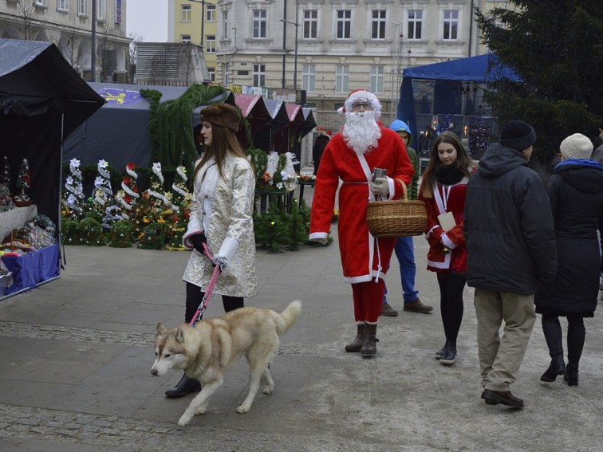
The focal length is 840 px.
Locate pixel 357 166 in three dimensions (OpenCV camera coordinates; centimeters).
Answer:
(43, -46, 648)

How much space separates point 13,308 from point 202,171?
324 cm

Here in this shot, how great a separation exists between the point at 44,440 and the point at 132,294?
3.93 m

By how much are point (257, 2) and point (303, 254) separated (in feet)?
196

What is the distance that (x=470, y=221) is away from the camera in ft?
17.9

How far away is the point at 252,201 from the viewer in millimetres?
5540

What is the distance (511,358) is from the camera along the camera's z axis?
5336 mm

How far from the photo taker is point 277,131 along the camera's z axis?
21.1m

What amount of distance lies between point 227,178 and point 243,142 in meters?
10.2

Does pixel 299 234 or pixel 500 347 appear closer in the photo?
pixel 500 347

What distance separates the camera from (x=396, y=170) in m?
6.59

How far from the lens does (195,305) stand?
551 cm

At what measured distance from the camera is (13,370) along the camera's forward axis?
19.6 ft

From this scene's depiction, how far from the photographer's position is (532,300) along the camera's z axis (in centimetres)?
538

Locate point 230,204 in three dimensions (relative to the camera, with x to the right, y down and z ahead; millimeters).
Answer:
(-465, -140, 5466)

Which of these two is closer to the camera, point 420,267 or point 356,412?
point 356,412

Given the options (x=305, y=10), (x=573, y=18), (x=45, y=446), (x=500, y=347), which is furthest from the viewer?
(x=305, y=10)

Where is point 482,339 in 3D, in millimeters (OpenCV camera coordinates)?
(1203, 754, 5583)

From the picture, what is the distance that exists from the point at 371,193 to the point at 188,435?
246cm

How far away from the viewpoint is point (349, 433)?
16.2ft

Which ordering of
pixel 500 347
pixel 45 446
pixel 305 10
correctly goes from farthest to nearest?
pixel 305 10
pixel 500 347
pixel 45 446

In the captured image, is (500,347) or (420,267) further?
(420,267)

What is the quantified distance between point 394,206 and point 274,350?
1.49m
